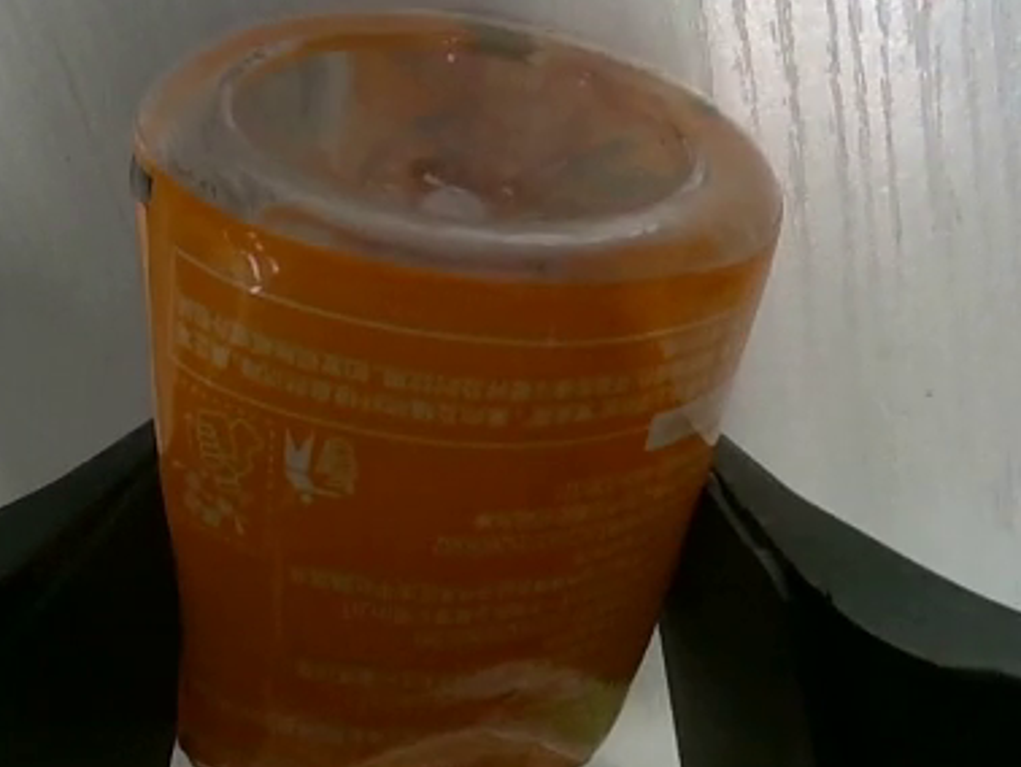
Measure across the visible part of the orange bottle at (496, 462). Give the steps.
True span ≈ 5.4 cm
Endpoints: (166, 490), (710, 445)
Apparent span = √((710 - 166)² + (490 - 445)²) = 546 px
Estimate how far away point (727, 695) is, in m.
0.10
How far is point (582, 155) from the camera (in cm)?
11.3
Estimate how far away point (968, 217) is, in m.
0.14
